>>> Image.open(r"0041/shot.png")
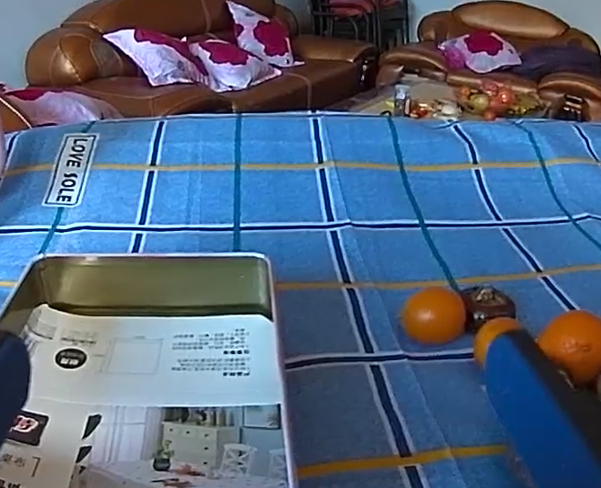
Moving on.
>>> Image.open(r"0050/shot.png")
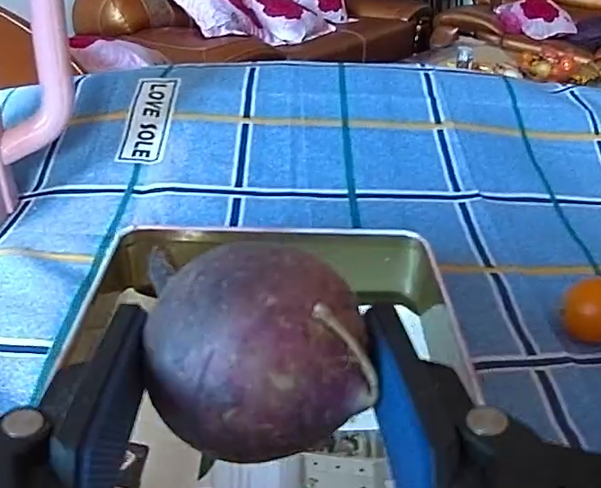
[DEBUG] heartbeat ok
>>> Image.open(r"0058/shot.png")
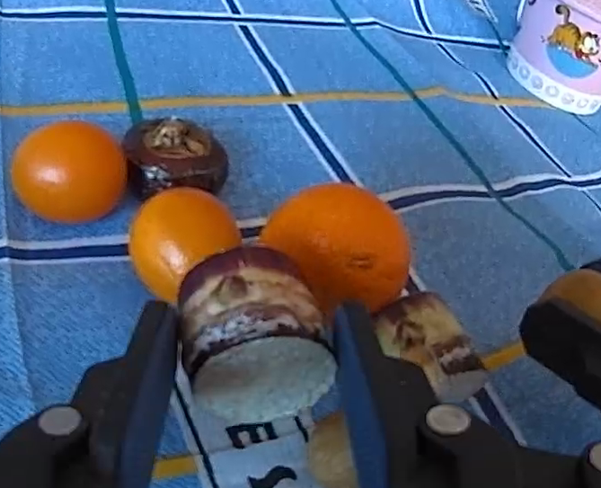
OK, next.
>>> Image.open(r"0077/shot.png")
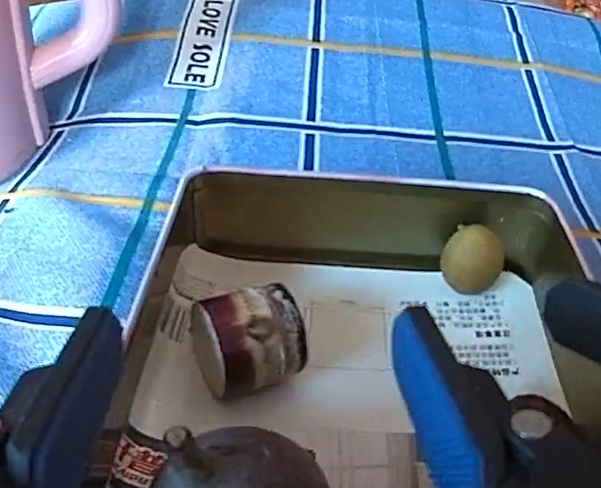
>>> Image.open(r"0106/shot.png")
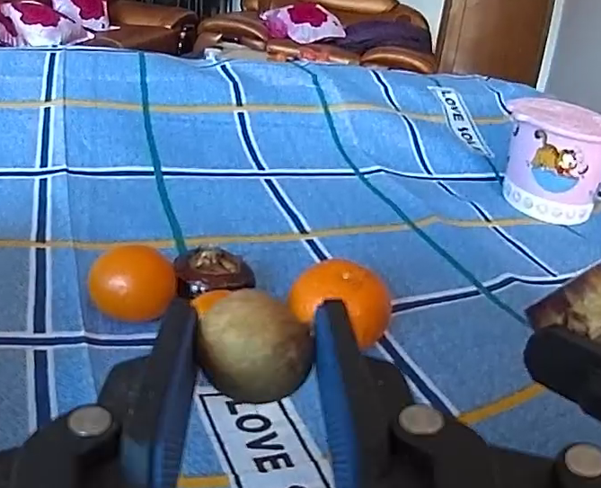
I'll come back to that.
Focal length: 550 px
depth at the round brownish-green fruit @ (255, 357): 4.3 inches
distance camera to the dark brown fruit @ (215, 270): 10.0 inches
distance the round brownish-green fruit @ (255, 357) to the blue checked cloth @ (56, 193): 10.1 inches
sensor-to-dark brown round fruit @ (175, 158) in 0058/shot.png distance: 7.4 inches
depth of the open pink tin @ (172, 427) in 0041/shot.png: 10.3 inches
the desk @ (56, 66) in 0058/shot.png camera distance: 9.1 inches
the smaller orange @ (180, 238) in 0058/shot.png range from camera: 6.1 inches
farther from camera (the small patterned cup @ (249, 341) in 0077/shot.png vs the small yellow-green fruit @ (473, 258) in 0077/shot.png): The small yellow-green fruit
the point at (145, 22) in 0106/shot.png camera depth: 121.3 inches
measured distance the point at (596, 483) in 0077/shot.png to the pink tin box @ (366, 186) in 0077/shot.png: 6.1 inches
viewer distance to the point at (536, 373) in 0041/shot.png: 3.7 inches
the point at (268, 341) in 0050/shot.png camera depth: 3.8 inches
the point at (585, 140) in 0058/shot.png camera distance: 13.2 inches
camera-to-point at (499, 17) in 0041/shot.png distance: 139.0 inches
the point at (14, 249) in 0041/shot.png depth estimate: 15.9 inches
